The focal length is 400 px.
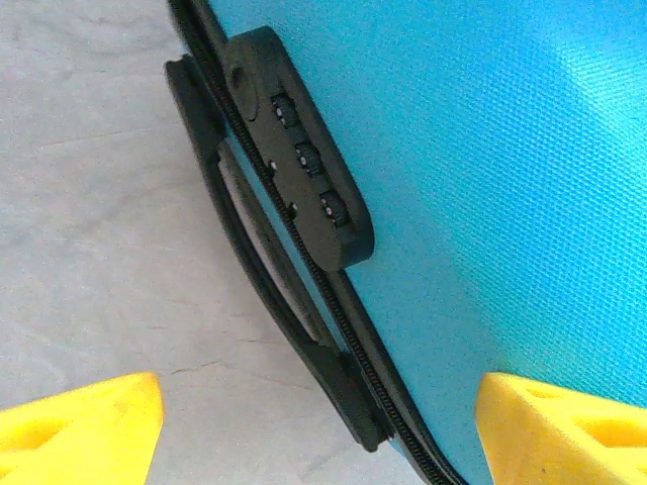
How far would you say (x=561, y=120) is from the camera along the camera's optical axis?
0.073 metres

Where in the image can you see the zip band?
(349,313)

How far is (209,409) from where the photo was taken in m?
0.233

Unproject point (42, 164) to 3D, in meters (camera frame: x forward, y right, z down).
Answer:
(0.244, -0.171, -0.050)

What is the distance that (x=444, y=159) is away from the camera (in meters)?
0.084

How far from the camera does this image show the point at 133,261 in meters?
0.243

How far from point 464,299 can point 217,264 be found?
7.60 inches

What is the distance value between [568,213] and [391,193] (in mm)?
38

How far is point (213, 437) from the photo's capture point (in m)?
0.230

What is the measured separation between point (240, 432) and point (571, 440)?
0.209 m

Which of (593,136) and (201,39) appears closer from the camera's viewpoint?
(593,136)

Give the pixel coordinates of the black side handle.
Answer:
(263, 284)

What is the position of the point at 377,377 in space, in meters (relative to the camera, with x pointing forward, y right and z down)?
(0.128, 0.019, 0.043)

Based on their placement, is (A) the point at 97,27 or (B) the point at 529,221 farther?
(A) the point at 97,27

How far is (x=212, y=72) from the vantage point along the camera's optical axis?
0.502 ft

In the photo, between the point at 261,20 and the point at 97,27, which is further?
the point at 97,27

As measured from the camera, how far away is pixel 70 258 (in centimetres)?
23.5

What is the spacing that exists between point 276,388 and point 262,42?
0.646 feet

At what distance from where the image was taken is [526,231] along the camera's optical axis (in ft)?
0.252
